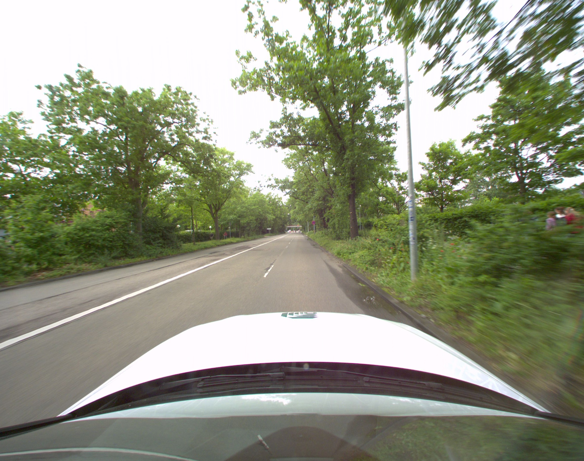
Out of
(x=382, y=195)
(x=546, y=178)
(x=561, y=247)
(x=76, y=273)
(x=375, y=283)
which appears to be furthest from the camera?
(x=382, y=195)

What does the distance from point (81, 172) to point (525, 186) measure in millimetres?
30590

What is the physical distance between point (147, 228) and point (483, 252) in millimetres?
19486

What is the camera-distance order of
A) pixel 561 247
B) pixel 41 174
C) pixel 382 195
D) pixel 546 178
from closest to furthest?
pixel 561 247 < pixel 546 178 < pixel 41 174 < pixel 382 195

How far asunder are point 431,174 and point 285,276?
1912 cm

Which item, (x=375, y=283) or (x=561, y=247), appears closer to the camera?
(x=561, y=247)

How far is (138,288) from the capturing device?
617 centimetres

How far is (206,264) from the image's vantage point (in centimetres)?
1022

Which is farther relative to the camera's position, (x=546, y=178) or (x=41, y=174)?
(x=41, y=174)

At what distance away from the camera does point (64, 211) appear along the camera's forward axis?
1642 centimetres

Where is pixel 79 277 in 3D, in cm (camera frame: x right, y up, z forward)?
(-962, -210, 971)

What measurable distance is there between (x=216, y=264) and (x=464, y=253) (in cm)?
922

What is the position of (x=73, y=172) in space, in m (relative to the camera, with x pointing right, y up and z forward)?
(-16.59, 4.13, 16.26)

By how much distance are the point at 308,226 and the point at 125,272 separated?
56.1m

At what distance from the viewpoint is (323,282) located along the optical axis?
6.32 m

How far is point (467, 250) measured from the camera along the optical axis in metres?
3.55

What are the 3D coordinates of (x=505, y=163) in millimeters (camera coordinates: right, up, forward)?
(12347, 3810, 12880)

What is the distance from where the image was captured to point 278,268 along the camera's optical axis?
890 centimetres

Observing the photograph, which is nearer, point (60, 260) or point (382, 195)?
point (60, 260)

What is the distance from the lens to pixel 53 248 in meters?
10.1

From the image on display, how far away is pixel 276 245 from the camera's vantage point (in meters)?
22.1

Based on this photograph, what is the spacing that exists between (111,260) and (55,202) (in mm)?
6472

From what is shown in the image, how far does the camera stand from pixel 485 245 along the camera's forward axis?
383cm
